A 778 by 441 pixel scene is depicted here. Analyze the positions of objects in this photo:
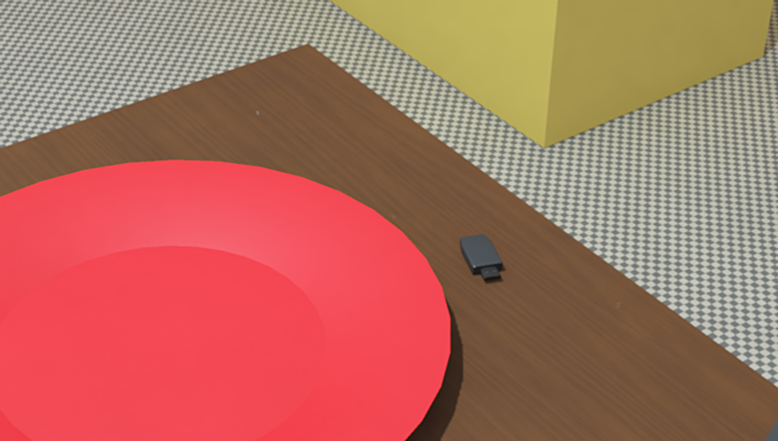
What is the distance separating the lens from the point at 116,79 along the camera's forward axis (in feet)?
8.459

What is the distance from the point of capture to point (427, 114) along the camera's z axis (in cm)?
250.6

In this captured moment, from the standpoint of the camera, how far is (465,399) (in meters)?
0.624

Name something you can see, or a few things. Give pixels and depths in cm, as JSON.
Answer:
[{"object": "plug", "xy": [481, 256], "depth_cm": 69.3}]

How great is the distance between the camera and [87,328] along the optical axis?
649 mm

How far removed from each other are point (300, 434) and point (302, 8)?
7.383 ft

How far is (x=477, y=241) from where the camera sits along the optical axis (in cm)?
70.2

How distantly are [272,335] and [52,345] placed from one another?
3.62 inches

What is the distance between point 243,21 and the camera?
274.8 centimetres

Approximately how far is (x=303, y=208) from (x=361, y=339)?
0.092 metres

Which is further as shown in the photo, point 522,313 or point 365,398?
point 522,313

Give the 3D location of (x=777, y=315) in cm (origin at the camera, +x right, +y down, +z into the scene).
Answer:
(53.6, 13.1, 210.3)

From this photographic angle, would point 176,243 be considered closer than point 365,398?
No

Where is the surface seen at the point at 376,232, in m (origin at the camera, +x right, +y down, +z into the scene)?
(-0.006, 0.006, 0.690)

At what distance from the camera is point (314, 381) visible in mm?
625

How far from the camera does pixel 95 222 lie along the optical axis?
2.299ft

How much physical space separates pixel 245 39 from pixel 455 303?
6.806 feet

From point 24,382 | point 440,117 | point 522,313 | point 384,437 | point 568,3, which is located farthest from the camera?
point 440,117
